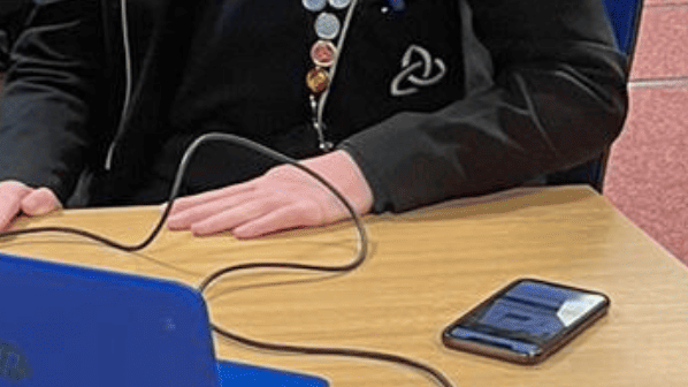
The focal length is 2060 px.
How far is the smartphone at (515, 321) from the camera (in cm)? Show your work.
Edges: (442, 339), (608, 300)
True span across the line of sight ≈ 12.7 cm
Span in the image = √((608 − 442)² + (339 − 300)²) = 171 px
Depth = focal length × true span / span in the image = 2060 × 12.7 / 171 = 153.0 cm
